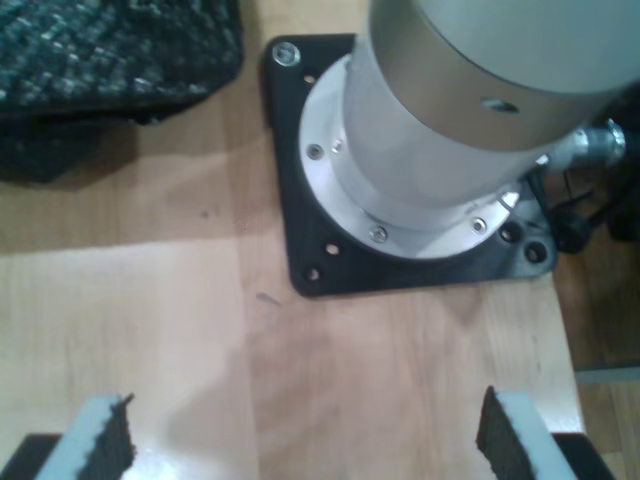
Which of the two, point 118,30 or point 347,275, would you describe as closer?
point 118,30

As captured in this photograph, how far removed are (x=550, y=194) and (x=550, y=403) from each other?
0.115m

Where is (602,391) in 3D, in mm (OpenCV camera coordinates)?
(503, 263, 1102)

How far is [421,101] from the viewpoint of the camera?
0.205 metres

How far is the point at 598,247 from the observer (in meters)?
1.148

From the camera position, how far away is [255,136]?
333mm

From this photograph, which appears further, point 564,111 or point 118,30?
point 118,30

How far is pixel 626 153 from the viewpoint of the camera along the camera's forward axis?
31.9 cm

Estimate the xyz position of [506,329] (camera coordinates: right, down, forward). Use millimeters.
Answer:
(99, 45, 327)

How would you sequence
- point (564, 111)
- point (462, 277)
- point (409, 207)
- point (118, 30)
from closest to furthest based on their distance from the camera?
point (564, 111) → point (118, 30) → point (409, 207) → point (462, 277)

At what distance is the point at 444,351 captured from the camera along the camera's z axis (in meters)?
0.319

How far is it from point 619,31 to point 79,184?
9.87 inches

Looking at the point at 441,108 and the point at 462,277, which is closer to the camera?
the point at 441,108

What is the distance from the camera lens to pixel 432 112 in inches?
8.08

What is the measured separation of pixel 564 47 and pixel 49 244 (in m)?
0.247

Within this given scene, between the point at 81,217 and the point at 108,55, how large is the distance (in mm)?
109

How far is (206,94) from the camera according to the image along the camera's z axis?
0.770 feet

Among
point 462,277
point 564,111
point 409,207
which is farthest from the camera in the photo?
point 462,277

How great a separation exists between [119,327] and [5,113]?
0.118 m

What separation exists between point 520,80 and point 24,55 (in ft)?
0.552

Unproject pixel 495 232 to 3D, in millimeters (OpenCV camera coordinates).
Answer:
(95, -7, 333)

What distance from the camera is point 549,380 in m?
0.323

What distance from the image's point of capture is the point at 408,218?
0.303 meters
